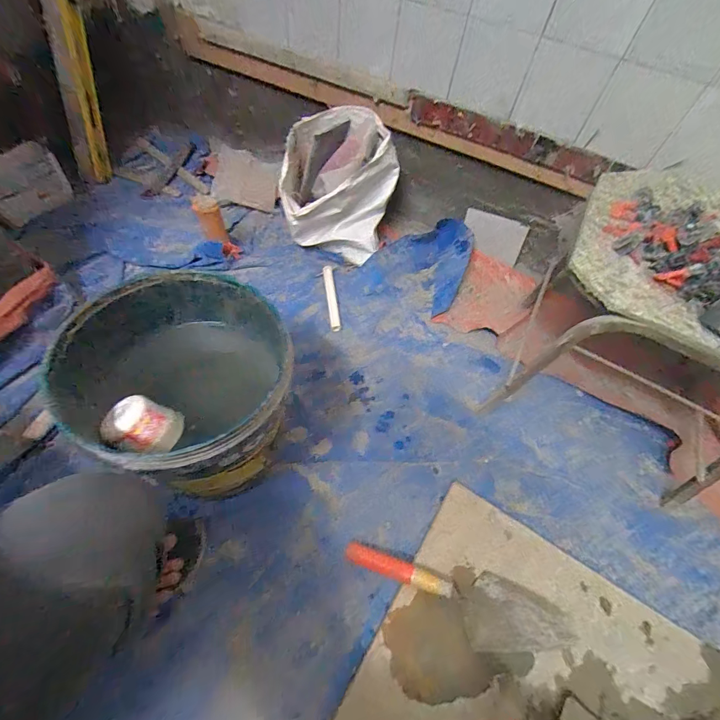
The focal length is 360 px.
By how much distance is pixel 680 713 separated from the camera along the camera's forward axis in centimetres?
54.4

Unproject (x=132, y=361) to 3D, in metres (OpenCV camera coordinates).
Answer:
(-0.438, 0.003, 0.694)

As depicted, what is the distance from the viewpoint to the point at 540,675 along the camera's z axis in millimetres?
563

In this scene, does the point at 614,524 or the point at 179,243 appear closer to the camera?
the point at 614,524

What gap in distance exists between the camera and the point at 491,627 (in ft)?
1.84

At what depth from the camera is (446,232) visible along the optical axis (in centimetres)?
105.4

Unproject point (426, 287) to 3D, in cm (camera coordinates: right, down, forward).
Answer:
(18.8, -20.5, 102.1)

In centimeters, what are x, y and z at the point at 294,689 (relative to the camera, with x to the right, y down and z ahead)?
(-10.2, 50.9, 55.7)

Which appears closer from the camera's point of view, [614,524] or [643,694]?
[643,694]

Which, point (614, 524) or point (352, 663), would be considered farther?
point (614, 524)

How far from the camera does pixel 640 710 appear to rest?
0.54 meters

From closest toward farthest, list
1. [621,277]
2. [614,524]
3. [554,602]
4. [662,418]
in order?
[621,277] → [554,602] → [614,524] → [662,418]

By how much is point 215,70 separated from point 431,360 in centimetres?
95.9

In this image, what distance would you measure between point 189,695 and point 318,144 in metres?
1.11

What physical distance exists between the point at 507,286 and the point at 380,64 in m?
0.62

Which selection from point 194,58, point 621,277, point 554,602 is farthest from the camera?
point 194,58

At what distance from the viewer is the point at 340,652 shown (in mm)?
581

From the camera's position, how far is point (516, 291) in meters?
0.99

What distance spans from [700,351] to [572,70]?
569mm

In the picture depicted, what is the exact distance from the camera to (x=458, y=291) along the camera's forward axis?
1021 mm

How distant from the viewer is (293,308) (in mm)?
949

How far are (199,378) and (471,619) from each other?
2.175 ft

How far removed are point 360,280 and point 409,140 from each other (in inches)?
13.97
